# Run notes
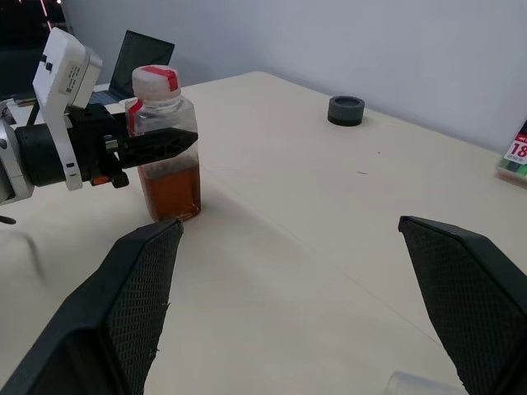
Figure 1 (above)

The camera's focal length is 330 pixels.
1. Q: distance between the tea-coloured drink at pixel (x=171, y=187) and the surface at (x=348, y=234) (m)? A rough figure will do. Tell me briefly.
Straight line: 0.19 m.
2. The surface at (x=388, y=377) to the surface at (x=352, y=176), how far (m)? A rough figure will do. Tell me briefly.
Around 0.26 m.
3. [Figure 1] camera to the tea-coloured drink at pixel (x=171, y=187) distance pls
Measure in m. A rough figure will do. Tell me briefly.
Depth: 0.32 m.
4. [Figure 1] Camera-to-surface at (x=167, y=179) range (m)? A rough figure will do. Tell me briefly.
About 0.31 m from the camera.
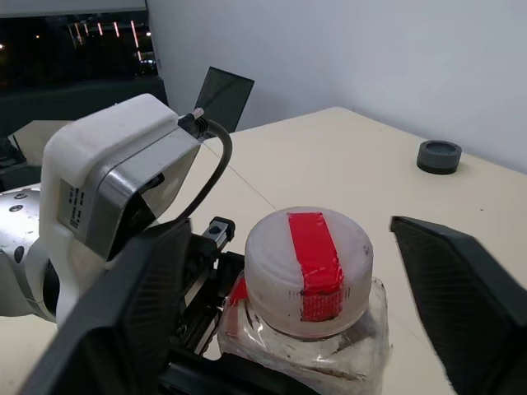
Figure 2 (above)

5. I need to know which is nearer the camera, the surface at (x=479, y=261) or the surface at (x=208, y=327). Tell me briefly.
The surface at (x=479, y=261), I think.
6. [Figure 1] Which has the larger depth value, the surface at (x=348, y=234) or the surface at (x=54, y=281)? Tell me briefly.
The surface at (x=348, y=234) is the more distant one.
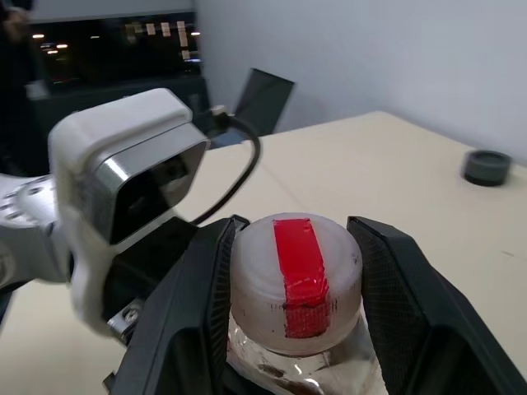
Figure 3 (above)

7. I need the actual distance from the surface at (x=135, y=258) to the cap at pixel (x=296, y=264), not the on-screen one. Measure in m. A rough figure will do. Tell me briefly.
0.08 m
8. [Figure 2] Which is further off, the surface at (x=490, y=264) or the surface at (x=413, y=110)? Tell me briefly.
I think the surface at (x=413, y=110).
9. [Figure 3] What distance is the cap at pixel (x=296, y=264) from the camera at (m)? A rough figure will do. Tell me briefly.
Looks like 0.08 m.
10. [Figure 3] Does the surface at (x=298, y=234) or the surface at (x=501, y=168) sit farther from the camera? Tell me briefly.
The farther one is the surface at (x=501, y=168).
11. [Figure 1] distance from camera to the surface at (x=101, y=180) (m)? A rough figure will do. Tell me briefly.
Around 0.27 m.
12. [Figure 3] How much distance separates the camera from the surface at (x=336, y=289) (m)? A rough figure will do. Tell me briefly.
About 0.08 m.
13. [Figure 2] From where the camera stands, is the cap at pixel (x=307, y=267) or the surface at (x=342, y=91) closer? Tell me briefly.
The cap at pixel (x=307, y=267), it seems.
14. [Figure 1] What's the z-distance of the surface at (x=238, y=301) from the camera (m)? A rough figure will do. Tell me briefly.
The camera is 0.27 m from the surface at (x=238, y=301).
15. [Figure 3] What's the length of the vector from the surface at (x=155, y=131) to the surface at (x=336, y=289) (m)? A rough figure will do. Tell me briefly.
Approximately 0.07 m.
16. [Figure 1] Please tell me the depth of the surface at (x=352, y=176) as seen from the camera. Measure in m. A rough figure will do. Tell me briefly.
0.43 m from the camera.
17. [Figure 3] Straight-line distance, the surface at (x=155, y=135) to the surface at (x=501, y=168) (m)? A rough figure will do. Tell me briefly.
The distance is about 0.53 m.
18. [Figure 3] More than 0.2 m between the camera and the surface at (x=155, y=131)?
nope
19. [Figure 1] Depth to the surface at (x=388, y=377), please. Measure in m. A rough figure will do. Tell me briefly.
Estimated at 0.22 m.
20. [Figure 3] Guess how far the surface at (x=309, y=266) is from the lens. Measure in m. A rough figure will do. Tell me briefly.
0.08 m, roughly.
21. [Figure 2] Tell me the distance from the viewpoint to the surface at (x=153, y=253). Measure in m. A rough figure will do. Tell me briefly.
About 0.08 m.
